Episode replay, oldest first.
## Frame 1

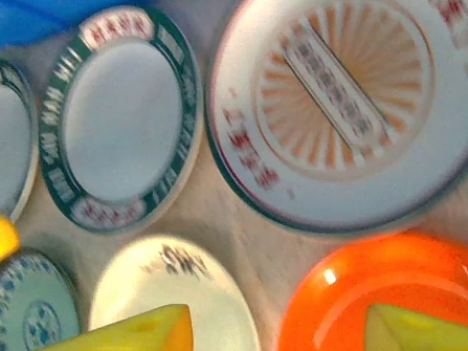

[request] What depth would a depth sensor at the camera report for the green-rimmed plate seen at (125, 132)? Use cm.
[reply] 34
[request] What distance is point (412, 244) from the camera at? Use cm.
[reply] 20
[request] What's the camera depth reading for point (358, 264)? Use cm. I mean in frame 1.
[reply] 22
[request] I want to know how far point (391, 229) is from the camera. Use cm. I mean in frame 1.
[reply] 21
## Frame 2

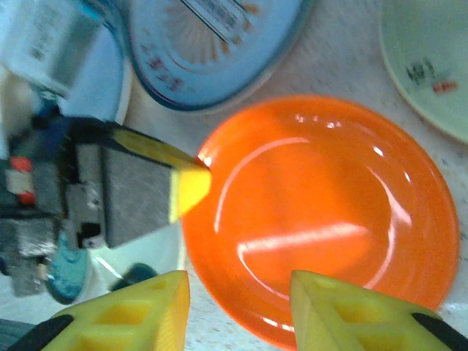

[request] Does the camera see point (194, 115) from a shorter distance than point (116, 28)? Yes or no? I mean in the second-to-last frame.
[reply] yes
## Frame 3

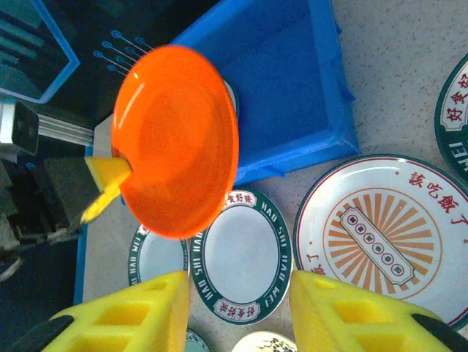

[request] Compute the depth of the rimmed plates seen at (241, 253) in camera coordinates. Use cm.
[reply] 40
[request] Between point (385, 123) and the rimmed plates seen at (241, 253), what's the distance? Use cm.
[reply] 24
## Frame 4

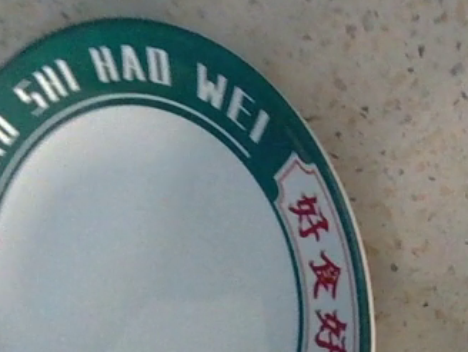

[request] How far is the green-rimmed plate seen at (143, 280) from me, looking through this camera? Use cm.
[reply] 19
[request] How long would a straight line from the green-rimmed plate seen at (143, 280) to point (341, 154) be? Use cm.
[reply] 8
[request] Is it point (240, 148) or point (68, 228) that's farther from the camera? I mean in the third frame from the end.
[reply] point (240, 148)
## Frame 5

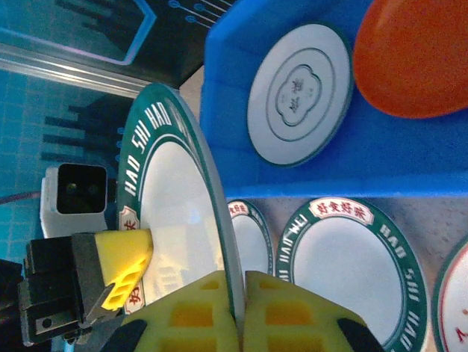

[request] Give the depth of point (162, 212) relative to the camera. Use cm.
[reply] 18
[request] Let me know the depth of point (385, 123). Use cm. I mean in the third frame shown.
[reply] 31
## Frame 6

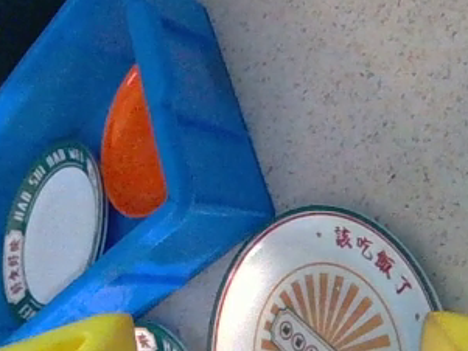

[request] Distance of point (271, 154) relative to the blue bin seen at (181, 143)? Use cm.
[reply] 9
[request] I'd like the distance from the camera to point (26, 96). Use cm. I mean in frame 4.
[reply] 20
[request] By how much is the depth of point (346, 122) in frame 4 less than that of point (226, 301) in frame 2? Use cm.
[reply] 3
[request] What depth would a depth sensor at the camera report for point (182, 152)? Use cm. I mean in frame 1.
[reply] 29
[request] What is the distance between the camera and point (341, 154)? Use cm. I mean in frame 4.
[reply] 16
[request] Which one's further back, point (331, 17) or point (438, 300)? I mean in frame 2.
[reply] point (331, 17)
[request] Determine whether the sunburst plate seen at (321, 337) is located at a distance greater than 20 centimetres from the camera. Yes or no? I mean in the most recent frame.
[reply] yes
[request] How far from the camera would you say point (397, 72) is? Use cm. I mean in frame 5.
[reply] 26
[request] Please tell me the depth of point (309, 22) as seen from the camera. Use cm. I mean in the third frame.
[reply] 39
